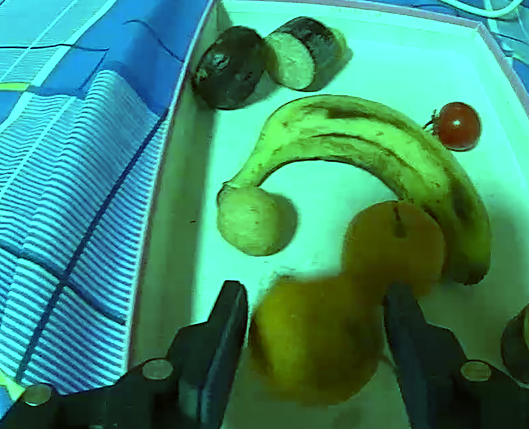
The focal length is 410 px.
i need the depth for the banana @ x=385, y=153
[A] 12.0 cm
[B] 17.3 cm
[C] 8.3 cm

[B] 17.3 cm

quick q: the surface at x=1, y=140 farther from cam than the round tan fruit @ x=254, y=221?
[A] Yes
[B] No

[A] Yes

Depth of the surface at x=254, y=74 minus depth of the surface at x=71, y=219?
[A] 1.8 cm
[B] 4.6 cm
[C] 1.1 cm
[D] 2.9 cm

[B] 4.6 cm

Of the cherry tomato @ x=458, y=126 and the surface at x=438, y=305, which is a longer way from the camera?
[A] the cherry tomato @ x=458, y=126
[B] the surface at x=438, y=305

[A] the cherry tomato @ x=458, y=126

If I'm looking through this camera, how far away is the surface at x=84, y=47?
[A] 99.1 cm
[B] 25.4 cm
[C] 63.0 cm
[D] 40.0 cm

[B] 25.4 cm

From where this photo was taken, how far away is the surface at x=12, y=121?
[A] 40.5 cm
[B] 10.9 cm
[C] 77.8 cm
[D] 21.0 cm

[D] 21.0 cm

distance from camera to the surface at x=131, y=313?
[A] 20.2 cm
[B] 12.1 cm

[B] 12.1 cm

